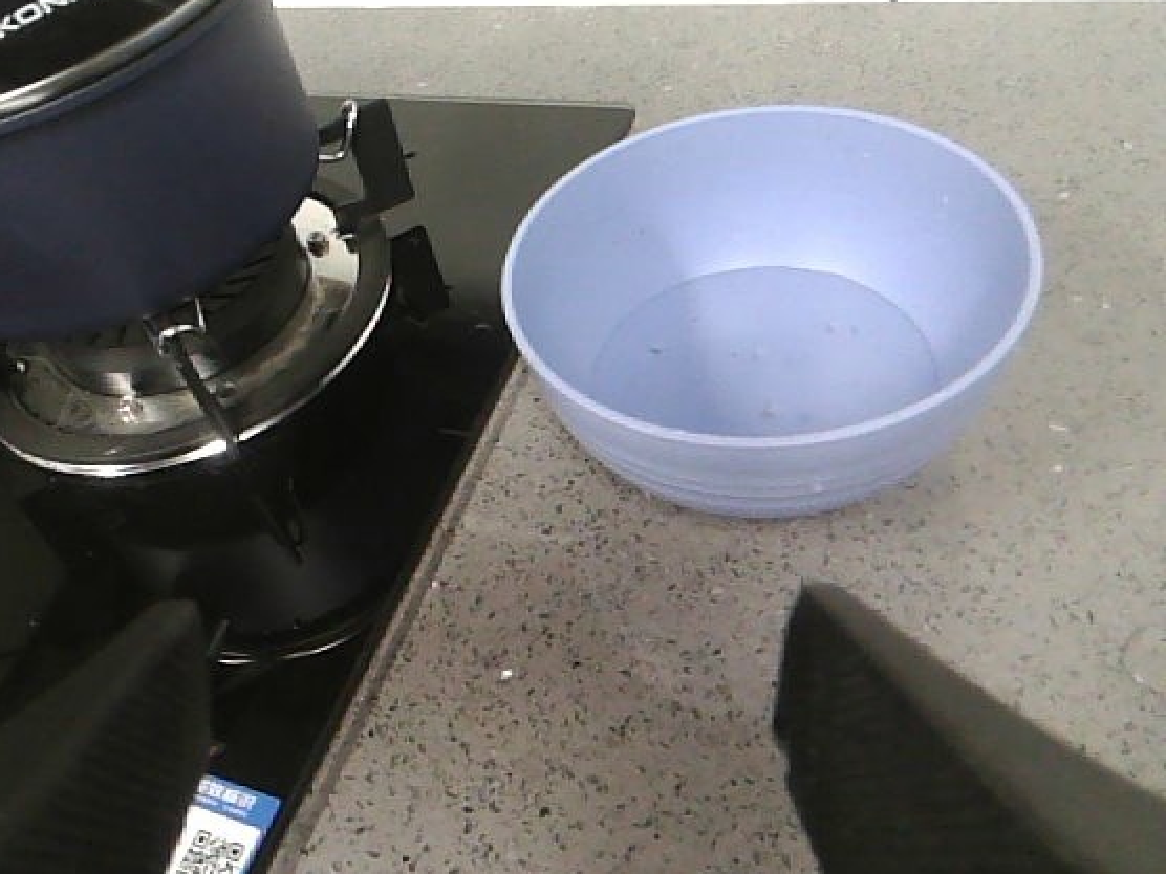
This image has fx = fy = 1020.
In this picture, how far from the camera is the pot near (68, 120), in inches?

Approximately 11.5 in.

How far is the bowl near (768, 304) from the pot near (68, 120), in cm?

About 23.5 cm.

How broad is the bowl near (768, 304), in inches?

I'd put it at 5.8 in.

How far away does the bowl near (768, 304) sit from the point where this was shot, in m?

About 0.367 m.

